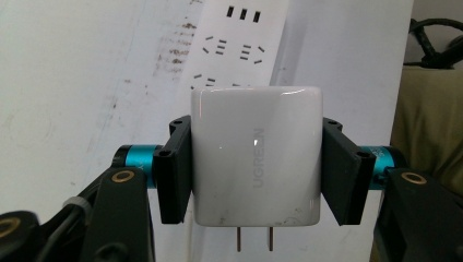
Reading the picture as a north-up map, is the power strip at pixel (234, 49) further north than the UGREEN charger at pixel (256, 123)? yes
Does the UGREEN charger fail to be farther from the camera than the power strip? yes
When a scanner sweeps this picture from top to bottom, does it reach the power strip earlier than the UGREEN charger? yes
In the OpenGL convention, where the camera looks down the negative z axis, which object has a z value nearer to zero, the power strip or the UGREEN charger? the UGREEN charger
